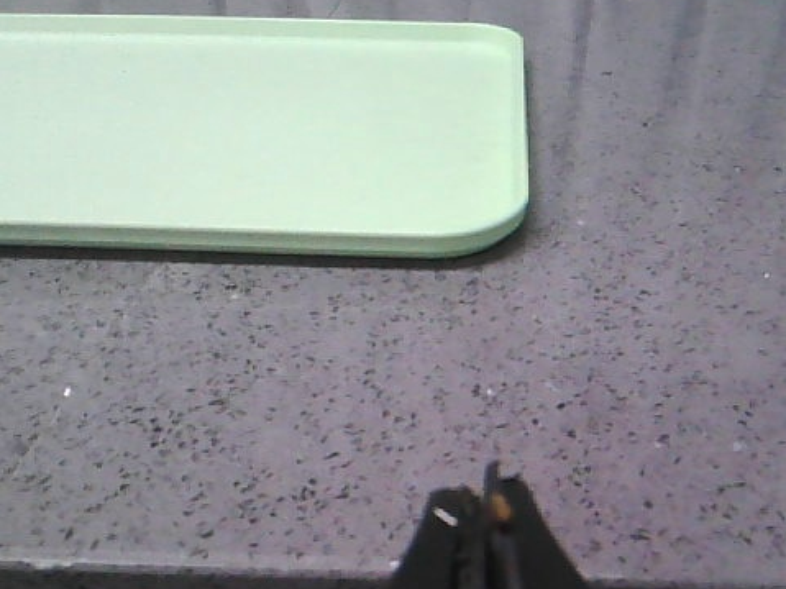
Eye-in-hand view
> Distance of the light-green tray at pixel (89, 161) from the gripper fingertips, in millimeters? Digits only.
295
